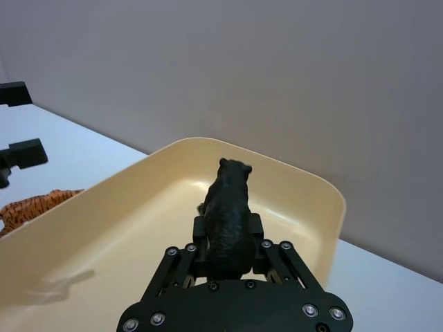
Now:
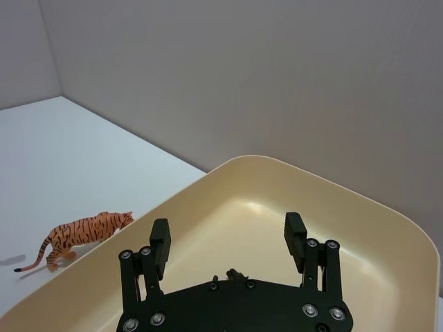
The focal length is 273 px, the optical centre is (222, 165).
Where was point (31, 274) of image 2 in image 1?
out of view
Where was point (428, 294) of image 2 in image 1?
[335, 234]
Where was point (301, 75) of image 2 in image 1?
[233, 63]
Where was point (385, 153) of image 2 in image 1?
[304, 127]
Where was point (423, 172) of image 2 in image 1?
[333, 140]
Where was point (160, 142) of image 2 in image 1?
[114, 133]
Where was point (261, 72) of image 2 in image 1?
[200, 61]
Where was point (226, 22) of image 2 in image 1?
[168, 18]
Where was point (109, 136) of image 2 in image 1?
[62, 130]
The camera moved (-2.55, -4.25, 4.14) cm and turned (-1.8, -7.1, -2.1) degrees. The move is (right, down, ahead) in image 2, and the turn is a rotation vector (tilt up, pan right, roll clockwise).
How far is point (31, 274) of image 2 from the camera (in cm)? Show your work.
Same point in image 1: out of view, so can't triangulate
Depth by eye ≈ 30.6 cm
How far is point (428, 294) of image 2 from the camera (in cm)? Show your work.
Same point in image 1: (335, 234)
Lens distortion: small
Corrected for the turn = (335, 234) rotated by (1.8, 7.1, 2.1) degrees = (373, 234)
Disparity in y = 234 - 294 = -60 px
Pixels from centre = 234 - 165 = 69 px
Depth = (focal length × move down - pixels from centre × move ahead) / disparity = (273 × (-4.25) - 69 × 4.14) / (-60) = (-1160.25 - 285.66) / (-60) = -1445.91 / (-60) = 24.1 cm
